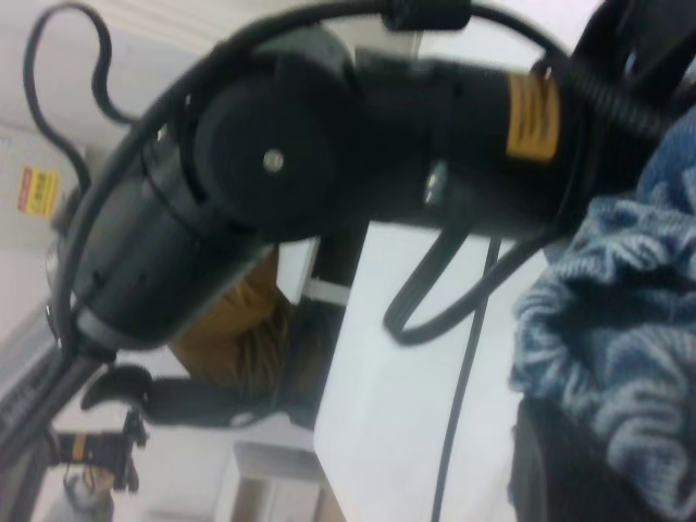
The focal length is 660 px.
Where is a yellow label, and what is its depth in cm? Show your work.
Pixel: (38, 191)
Opposite edges: (33, 215), (44, 169)
Size in the image = √((44 − 33)² + (215 − 169)²) = 47 px
Actual size ≈ 21.9 cm
Depth = focal length × actual size ÷ size in the image = 660 × 21.9 ÷ 47 = 307.5 cm
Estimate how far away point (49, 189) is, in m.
3.114
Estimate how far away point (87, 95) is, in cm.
299.3
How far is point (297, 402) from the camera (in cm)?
213.4
